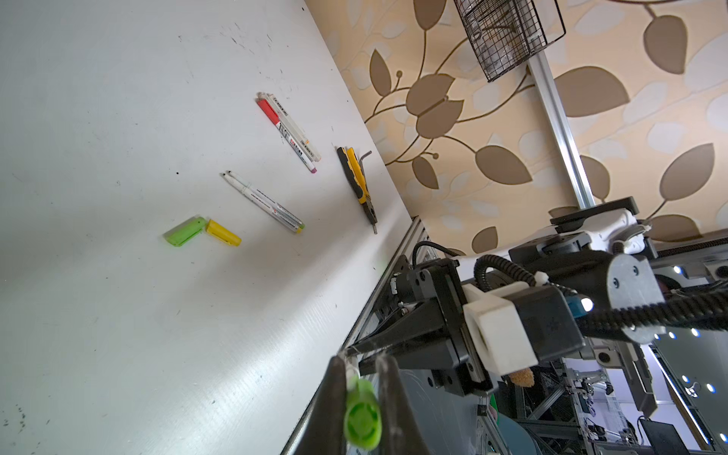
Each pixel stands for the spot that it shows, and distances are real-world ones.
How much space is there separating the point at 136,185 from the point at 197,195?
5.5 cm

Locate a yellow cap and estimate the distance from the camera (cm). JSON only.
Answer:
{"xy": [223, 232], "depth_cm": 30.5}

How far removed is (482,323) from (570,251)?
8.38 inches

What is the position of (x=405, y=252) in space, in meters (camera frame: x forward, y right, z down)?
(0.672, 0.112, 0.063)

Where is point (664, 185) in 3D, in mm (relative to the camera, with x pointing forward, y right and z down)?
(559, 664, -85)

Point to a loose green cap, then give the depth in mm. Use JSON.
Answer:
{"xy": [185, 232], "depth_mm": 273}

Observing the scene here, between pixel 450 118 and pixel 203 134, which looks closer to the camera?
pixel 203 134

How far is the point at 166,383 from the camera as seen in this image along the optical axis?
0.762 feet

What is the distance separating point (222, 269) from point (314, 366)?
0.591ft

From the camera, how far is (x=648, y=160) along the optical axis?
552 mm

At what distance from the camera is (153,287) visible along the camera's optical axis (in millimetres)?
245

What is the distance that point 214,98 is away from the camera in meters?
0.360

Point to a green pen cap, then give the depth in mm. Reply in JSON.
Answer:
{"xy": [362, 413], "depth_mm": 76}

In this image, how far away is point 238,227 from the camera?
33.2cm

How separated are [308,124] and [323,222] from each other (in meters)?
0.195

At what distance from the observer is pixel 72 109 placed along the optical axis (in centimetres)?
23.7

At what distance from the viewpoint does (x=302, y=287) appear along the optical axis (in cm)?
38.4

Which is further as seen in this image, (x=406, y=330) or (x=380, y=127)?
(x=380, y=127)

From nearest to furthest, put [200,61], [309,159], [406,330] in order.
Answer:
[406,330] → [200,61] → [309,159]

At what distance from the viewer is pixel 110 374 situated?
8.16 inches
